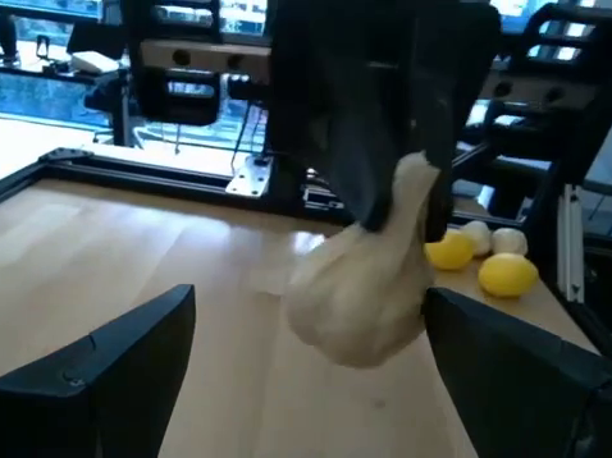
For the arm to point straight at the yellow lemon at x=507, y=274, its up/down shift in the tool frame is 149 mm down.
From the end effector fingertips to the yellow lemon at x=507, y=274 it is 438 mm.
